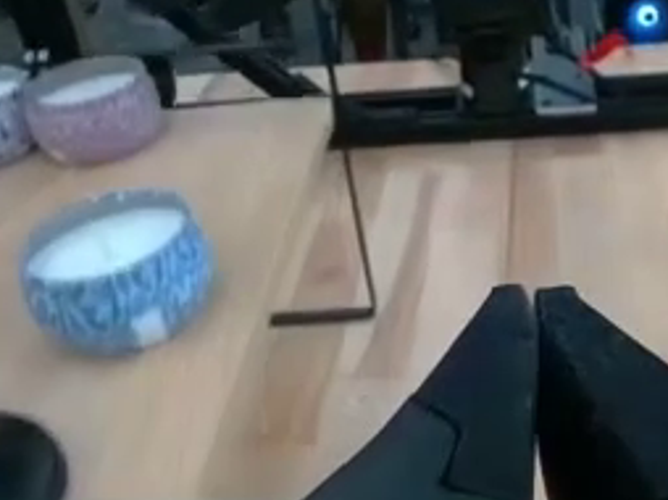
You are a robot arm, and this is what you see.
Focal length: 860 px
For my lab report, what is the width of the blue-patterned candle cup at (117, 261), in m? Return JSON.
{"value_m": 0.060}
